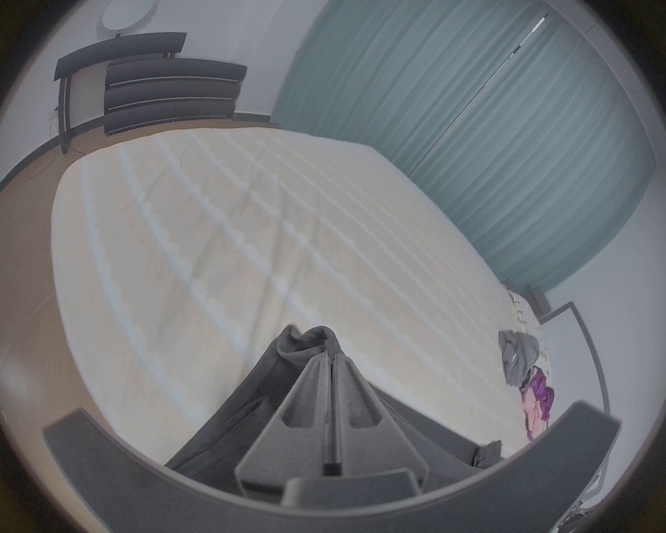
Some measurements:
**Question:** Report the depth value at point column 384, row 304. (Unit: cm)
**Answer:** Approx. 28.2 cm.

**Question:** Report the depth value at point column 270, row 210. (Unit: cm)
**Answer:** Approx. 26.9 cm.

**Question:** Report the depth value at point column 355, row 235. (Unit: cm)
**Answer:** Approx. 34.8 cm.

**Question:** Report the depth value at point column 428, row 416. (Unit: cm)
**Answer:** Approx. 19.7 cm.

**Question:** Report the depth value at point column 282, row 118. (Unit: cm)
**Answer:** Approx. 157.1 cm.

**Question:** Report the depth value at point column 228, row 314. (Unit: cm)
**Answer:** Approx. 16.3 cm.

